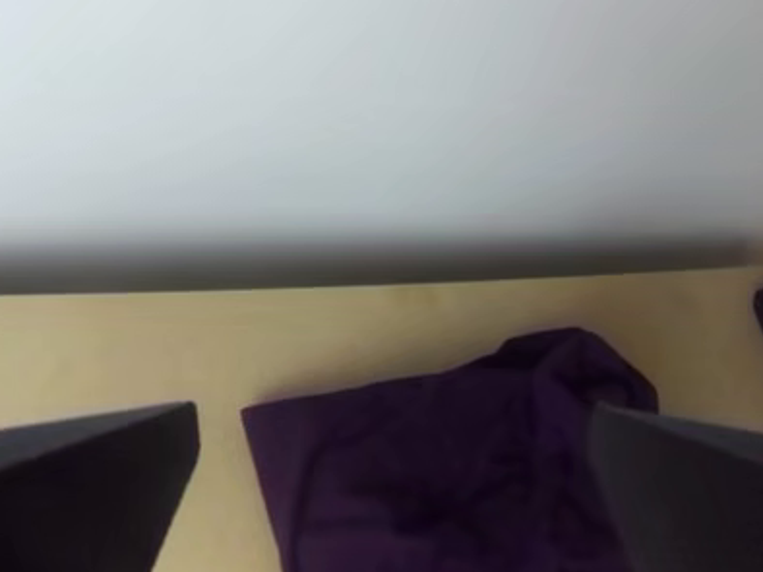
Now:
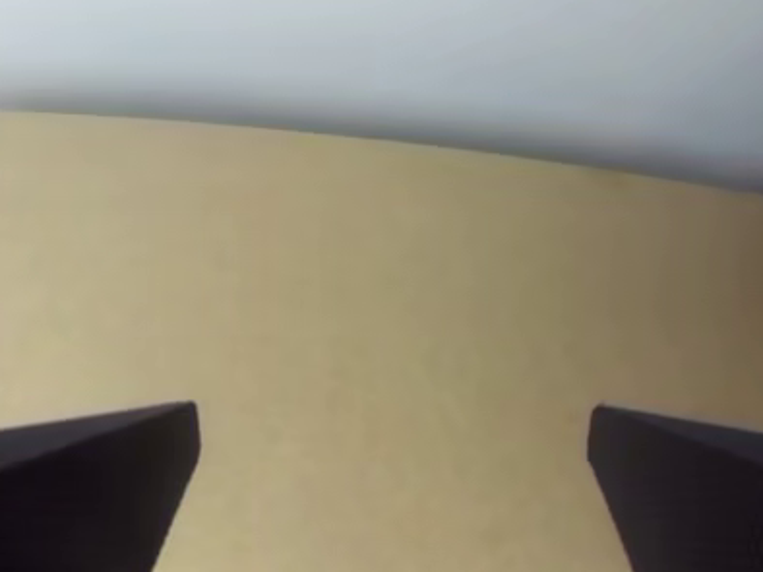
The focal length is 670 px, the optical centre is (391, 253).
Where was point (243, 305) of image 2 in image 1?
hidden
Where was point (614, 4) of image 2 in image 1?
[408, 105]
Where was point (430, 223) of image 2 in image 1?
[218, 382]
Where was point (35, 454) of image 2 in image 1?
on the gripper
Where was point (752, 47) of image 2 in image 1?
[570, 120]
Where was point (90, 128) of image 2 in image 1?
out of view
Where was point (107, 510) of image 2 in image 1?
on the gripper
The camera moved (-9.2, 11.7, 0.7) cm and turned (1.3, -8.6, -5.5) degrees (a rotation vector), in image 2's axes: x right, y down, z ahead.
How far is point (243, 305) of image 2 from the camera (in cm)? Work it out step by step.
In image 1: hidden, so can't triangulate
Estimated depth: about 39.8 cm
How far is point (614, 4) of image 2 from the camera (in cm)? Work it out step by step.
In image 1: (408, 105)
Lens distortion: too large to triangulate
Estimated depth: about 55.6 cm
